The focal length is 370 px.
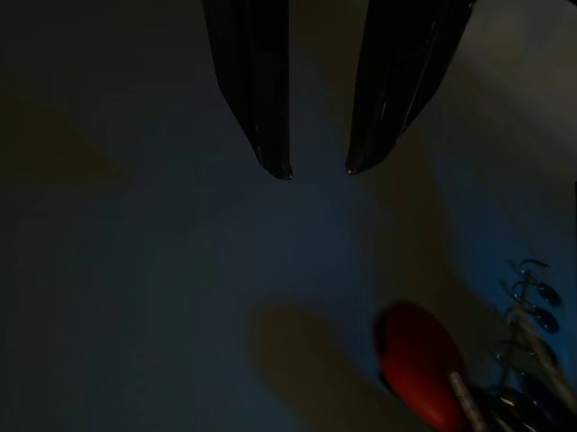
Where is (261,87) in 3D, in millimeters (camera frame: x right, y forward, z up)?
(-6, 75, 26)

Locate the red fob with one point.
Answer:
[420, 364]

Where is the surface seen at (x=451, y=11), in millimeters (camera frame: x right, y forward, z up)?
(29, 66, 36)

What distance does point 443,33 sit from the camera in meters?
0.07

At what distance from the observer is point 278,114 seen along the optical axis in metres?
0.08

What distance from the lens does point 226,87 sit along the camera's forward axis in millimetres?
83

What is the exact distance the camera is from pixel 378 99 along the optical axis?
0.257ft

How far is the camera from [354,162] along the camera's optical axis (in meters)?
0.10

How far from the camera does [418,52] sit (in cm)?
6.7

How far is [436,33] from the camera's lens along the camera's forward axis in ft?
0.22

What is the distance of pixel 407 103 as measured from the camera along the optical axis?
0.08m
